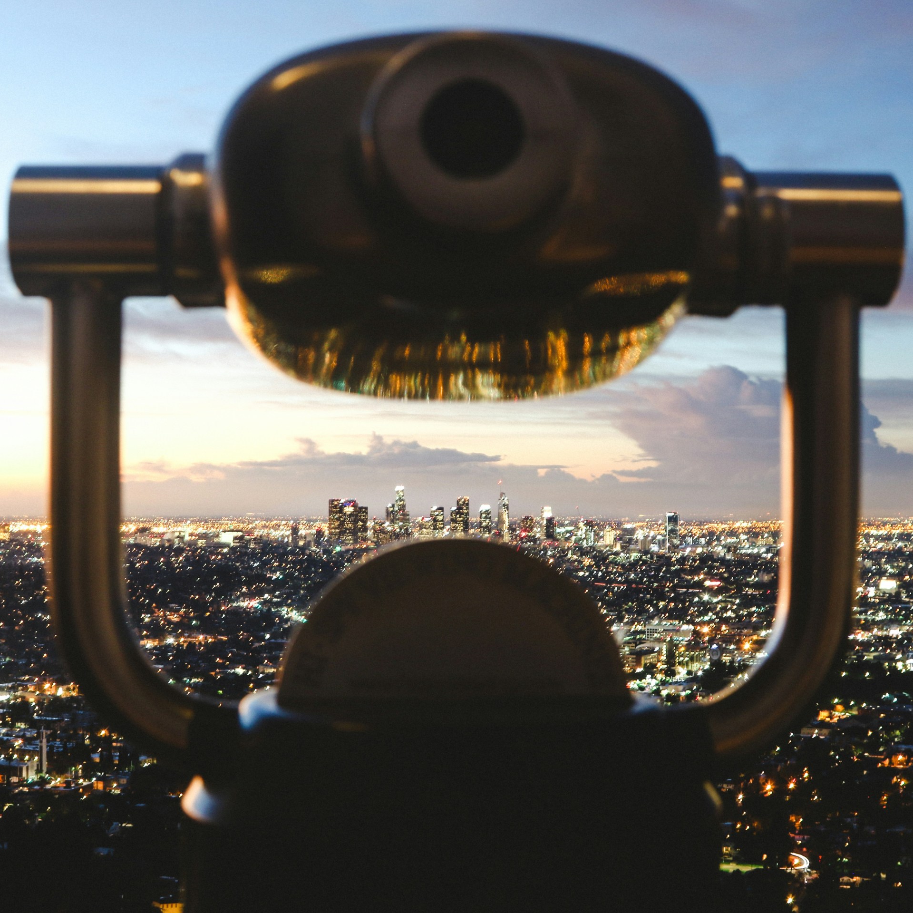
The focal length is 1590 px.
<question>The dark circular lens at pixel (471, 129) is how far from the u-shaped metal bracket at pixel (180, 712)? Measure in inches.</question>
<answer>Approx. 12.5 inches</answer>
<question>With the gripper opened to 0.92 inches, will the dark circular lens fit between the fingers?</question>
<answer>Nope</answer>
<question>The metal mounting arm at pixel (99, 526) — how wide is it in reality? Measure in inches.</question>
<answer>Approx. 1.3 inches</answer>
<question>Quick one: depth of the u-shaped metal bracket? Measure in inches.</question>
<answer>Approx. 28.7 inches</answer>
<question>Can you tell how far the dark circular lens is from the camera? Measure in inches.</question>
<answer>Approx. 22.0 inches</answer>
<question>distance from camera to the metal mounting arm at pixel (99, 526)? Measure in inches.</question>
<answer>Approx. 28.9 inches</answer>
